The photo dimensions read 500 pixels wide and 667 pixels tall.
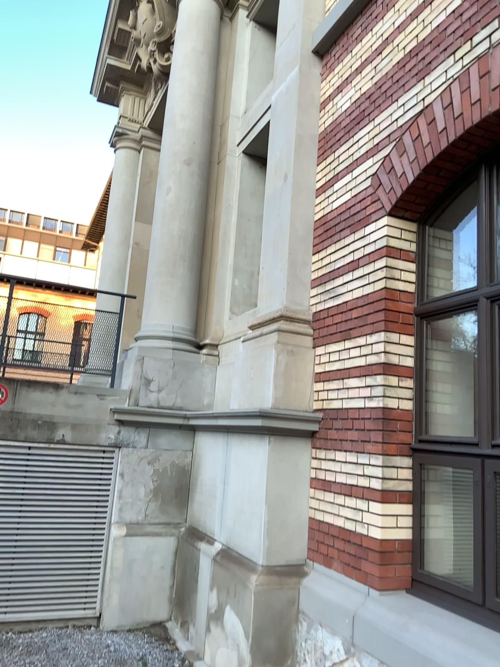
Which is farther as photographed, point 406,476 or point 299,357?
point 299,357

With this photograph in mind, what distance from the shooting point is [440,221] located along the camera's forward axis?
12.6 ft

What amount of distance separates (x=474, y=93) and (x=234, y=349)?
265 cm

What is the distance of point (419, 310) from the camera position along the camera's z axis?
3.59 m

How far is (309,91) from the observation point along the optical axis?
15.5 feet

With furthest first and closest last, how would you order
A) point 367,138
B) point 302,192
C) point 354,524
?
point 302,192
point 367,138
point 354,524

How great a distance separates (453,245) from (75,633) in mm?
4451

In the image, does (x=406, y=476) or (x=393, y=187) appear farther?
(x=393, y=187)

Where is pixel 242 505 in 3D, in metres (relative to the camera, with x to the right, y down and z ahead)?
(-0.05, 1.38, 4.25)

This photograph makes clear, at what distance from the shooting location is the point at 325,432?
12.9ft

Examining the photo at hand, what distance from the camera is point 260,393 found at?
4.24 meters

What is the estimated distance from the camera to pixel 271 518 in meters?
3.98

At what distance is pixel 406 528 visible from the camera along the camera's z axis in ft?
10.6

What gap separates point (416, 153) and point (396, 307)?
0.97 meters

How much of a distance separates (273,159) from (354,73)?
3.36ft

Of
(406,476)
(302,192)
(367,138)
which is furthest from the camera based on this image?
(302,192)

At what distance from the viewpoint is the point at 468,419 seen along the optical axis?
12.3ft

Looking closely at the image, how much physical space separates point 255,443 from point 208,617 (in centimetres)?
142

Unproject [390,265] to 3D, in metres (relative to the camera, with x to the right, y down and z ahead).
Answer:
(0.94, -0.40, 3.67)

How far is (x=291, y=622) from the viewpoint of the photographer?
3.79m

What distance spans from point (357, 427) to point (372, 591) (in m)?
0.98

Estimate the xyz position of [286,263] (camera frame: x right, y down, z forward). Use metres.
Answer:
(0.31, -0.51, 4.50)

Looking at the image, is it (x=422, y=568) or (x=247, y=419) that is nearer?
(x=422, y=568)
